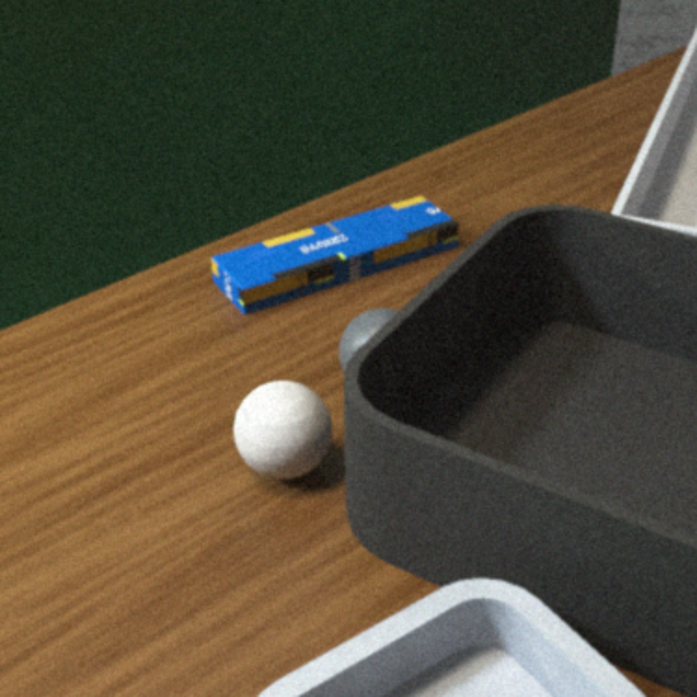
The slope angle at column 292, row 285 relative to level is 89 degrees.
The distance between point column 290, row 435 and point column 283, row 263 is 6.1 inches.
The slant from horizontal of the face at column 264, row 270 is 1 degree.
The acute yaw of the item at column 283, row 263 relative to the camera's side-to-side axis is 30 degrees.
